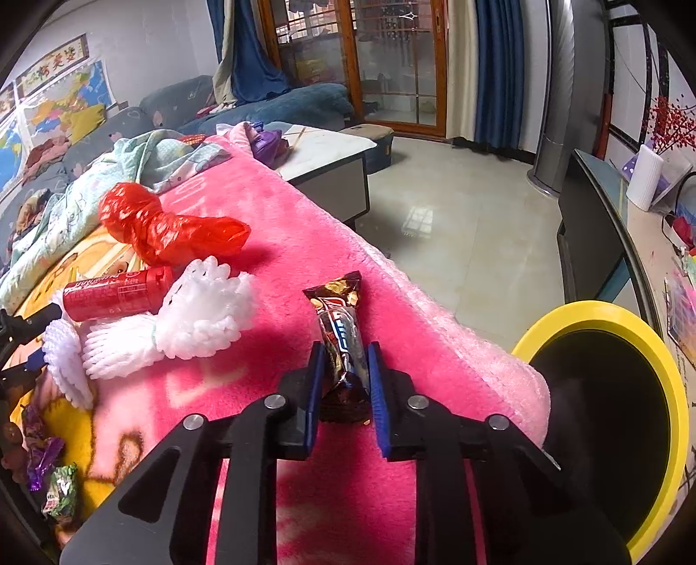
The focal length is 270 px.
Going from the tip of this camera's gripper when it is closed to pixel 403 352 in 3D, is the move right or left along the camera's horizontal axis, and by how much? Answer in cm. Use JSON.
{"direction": "right", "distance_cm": 2.6}

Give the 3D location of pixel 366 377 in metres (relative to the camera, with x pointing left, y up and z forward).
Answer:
(-0.008, -0.038, 0.105)

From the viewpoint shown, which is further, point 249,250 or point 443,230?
point 443,230

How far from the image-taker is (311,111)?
1.539 metres

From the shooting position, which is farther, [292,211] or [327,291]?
[292,211]

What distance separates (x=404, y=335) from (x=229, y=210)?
206 mm

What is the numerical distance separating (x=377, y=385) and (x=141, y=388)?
14.2cm

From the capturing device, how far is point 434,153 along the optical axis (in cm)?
162.3

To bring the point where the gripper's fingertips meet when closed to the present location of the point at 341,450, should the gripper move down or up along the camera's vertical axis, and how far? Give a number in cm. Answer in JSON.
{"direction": "down", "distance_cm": 3.2}

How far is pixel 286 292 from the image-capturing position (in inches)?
6.21

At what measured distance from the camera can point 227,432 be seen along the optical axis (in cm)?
6.7

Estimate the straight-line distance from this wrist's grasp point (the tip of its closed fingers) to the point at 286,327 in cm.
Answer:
3.8

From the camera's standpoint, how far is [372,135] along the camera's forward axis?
1.298 m

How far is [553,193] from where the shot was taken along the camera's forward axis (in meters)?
1.168

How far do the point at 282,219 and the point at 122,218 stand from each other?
5.25 inches

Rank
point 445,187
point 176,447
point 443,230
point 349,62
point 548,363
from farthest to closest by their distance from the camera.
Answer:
point 349,62, point 445,187, point 443,230, point 548,363, point 176,447

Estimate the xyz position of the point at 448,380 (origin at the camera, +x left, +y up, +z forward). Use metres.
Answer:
(-0.046, -0.043, 0.109)

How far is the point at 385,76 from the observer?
174.1cm

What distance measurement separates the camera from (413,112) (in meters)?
1.879

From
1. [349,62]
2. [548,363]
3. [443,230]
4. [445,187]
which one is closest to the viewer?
[548,363]

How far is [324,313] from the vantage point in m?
0.126

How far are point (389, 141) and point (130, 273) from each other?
5.110 feet

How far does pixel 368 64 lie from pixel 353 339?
2498 mm

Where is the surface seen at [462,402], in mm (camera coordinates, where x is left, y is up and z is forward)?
(-51, -51, 101)

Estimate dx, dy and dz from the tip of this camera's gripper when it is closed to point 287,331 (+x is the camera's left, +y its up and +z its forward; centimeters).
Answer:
(3.2, 1.2, 1.0)

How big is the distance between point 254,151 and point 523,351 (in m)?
0.673

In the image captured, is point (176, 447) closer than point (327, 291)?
Yes
